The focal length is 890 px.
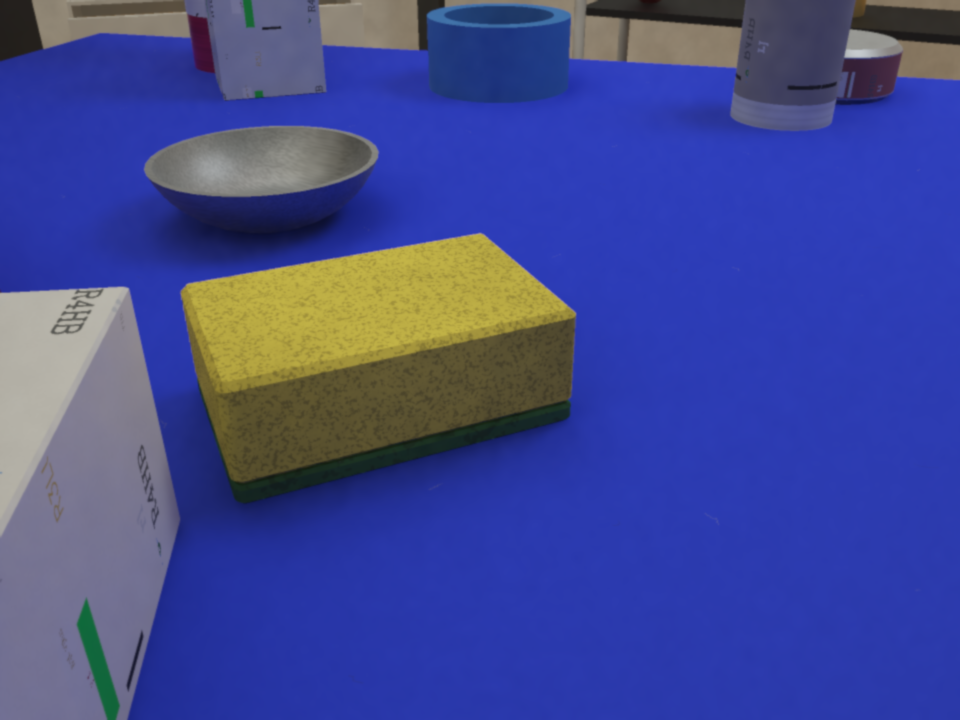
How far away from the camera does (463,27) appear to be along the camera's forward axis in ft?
1.90

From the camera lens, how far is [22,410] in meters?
0.15

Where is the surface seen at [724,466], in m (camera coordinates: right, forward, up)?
(0.069, 0.251, -0.030)

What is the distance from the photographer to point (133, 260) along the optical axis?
375 mm

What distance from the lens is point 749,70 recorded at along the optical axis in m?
0.54

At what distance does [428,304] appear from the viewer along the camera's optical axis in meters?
0.26

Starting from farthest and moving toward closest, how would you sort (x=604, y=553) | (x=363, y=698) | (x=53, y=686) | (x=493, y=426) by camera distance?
(x=493, y=426) > (x=604, y=553) > (x=363, y=698) > (x=53, y=686)

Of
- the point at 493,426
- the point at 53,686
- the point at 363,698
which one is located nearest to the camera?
the point at 53,686

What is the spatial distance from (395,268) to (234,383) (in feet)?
0.25

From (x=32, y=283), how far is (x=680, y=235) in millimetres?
272

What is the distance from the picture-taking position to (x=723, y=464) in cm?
25.1

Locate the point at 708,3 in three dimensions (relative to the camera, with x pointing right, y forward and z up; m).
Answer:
(0.357, 1.396, 0.557)

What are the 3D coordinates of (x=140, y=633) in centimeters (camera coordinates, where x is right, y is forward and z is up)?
(-7.2, 19.0, -5.8)

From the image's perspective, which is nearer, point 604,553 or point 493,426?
point 604,553

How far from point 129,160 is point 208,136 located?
83 millimetres

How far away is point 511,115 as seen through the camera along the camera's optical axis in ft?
1.87

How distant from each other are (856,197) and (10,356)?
0.39 meters

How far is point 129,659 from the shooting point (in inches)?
7.16

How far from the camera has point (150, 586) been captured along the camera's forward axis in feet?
0.66

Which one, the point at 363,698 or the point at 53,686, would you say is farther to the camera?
the point at 363,698

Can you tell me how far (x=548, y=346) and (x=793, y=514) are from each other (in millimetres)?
79

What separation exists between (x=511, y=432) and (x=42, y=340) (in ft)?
0.43

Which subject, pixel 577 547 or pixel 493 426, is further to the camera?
pixel 493 426
